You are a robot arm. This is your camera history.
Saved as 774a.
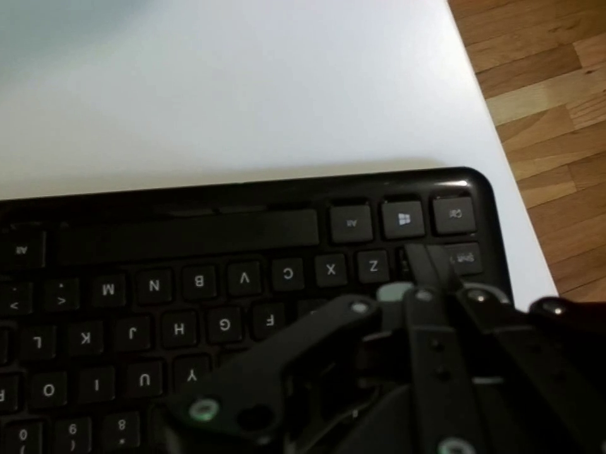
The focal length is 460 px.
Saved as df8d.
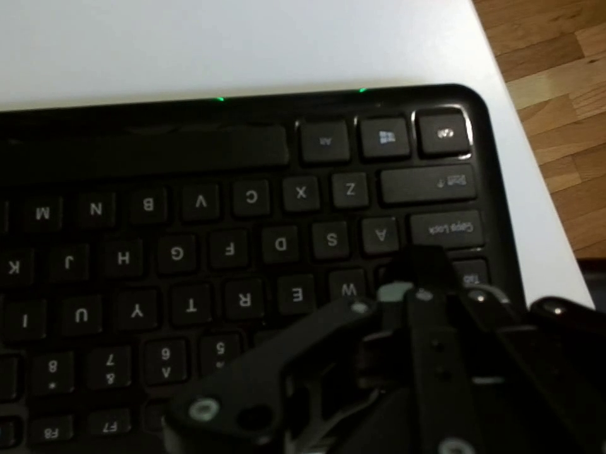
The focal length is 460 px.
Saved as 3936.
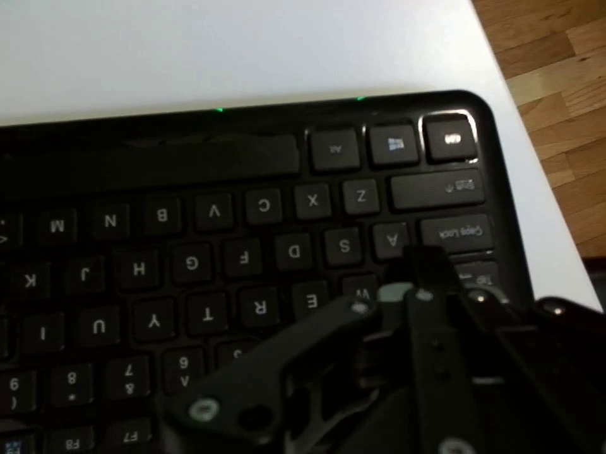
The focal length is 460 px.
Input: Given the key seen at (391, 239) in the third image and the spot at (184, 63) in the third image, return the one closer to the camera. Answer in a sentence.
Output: Out of the key seen at (391, 239) in the third image and the spot at (184, 63) in the third image, closest to the camera is the key seen at (391, 239) in the third image.
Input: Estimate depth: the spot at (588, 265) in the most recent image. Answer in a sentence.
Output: From where the picture was taken, the spot at (588, 265) in the most recent image is about 0.249 meters away.
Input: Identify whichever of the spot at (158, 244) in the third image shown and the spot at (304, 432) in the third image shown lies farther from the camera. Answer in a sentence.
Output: Of the spot at (158, 244) in the third image shown and the spot at (304, 432) in the third image shown, the camera is farther from the spot at (158, 244) in the third image shown.
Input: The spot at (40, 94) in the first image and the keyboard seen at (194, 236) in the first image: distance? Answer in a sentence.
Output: The spot at (40, 94) in the first image and the keyboard seen at (194, 236) in the first image are 0.108 meters apart.
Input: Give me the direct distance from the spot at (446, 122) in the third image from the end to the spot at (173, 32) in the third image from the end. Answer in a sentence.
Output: From the spot at (446, 122) in the third image from the end to the spot at (173, 32) in the third image from the end it is 0.144 meters.
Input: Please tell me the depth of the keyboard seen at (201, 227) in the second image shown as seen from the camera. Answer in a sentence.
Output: The picture puts the keyboard seen at (201, 227) in the second image shown at a depth of 0.178 meters.
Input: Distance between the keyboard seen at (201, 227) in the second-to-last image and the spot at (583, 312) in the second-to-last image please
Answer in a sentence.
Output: The keyboard seen at (201, 227) in the second-to-last image and the spot at (583, 312) in the second-to-last image are 0.129 meters apart.
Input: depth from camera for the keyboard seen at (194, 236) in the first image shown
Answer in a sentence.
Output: The camera depth at the keyboard seen at (194, 236) in the first image shown is 0.207 meters.
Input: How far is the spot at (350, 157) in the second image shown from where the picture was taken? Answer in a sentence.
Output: The spot at (350, 157) in the second image shown appears at a camera distance of 0.179 meters.
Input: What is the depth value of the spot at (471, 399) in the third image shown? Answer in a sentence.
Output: Seen from the camera, the spot at (471, 399) in the third image shown lies at a depth of 0.078 meters.
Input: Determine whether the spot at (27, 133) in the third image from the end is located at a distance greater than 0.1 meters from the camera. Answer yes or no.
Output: yes
